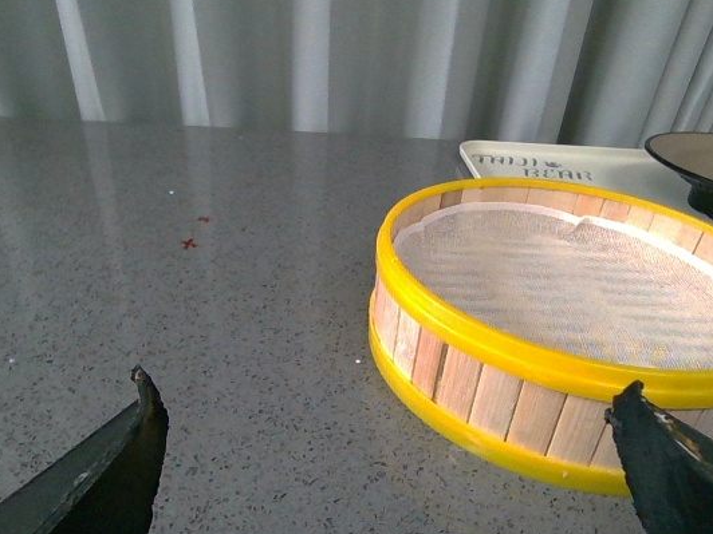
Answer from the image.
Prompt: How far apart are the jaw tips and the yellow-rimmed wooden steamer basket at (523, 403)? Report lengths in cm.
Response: 14.1

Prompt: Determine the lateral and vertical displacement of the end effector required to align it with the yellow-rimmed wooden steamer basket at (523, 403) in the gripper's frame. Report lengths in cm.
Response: right: 6.9 and down: 8.0

